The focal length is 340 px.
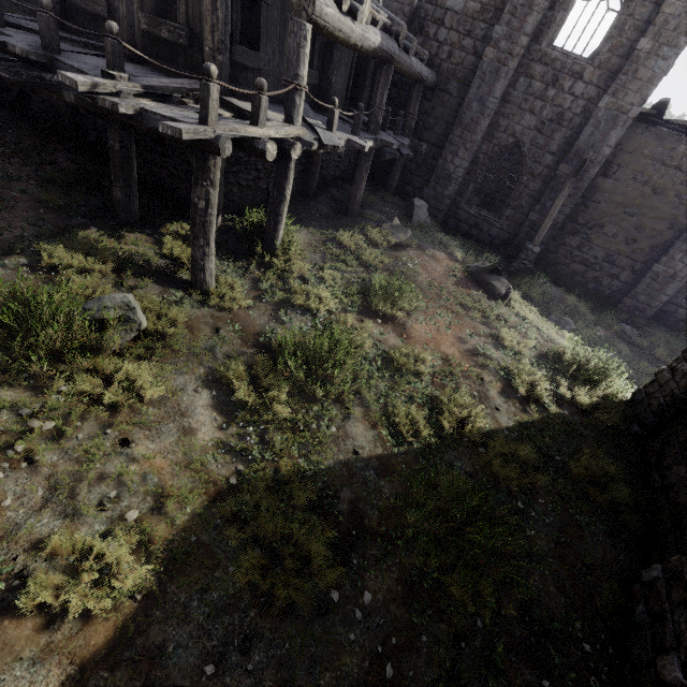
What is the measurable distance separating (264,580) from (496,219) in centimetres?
1688

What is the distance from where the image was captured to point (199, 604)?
11.1 ft

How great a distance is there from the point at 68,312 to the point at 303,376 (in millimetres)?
3377

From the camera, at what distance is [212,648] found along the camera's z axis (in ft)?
10.4

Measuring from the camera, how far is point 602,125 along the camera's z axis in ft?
42.3

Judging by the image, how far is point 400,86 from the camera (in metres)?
15.2

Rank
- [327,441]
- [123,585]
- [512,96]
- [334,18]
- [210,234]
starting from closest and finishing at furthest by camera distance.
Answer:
[123,585], [327,441], [210,234], [334,18], [512,96]

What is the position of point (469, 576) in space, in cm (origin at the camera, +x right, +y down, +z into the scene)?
(161, 298, 439)

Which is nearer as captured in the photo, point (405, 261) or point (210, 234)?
point (210, 234)

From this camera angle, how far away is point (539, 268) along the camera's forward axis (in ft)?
49.9

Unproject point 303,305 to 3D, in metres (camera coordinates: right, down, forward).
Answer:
(-0.90, -0.85, 7.65)

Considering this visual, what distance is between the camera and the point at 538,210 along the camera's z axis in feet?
48.8

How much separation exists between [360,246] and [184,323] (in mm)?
6170

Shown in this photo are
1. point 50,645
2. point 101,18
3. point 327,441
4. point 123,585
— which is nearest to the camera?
point 50,645

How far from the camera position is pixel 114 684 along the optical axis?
8.91 ft

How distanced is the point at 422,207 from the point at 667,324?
12.1 meters

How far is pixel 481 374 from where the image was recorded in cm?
742

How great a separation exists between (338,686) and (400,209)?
14649 millimetres

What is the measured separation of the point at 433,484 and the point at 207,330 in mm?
4637

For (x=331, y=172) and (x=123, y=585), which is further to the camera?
(x=331, y=172)

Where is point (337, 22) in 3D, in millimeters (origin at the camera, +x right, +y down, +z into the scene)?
(-120, -6552, 7000)

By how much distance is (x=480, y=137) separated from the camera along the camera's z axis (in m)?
14.5
